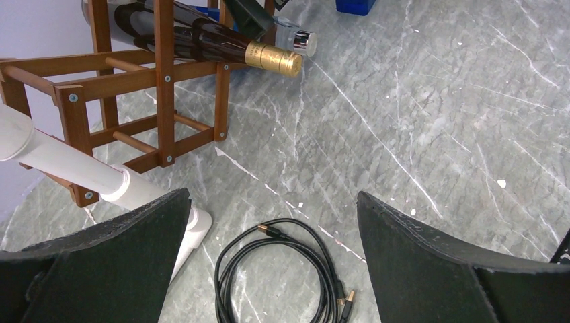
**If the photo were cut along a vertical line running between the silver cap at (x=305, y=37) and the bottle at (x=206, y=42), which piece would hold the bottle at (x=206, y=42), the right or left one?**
left

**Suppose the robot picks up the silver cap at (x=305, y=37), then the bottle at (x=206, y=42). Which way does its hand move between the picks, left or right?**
left

